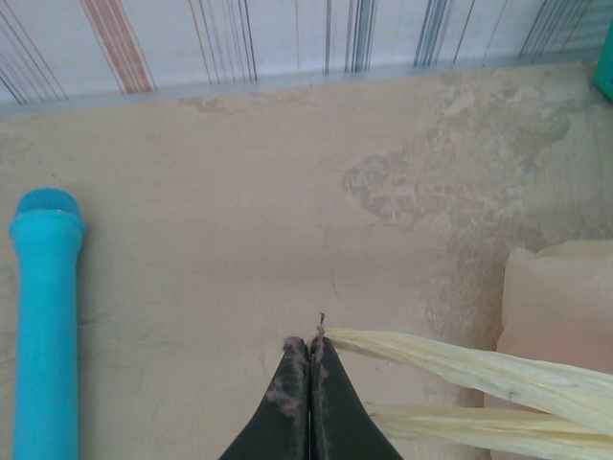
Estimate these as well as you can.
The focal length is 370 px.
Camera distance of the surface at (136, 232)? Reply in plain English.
31.7 centimetres from the camera.
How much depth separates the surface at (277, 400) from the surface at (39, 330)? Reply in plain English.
It's 17.4 centimetres farther away.
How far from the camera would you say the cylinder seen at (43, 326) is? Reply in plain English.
24.0 centimetres.
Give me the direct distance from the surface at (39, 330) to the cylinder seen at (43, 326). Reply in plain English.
Just about 0.3 centimetres.
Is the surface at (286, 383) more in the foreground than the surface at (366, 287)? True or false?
True
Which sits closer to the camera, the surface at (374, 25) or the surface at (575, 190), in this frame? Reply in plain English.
Looks like the surface at (575, 190).
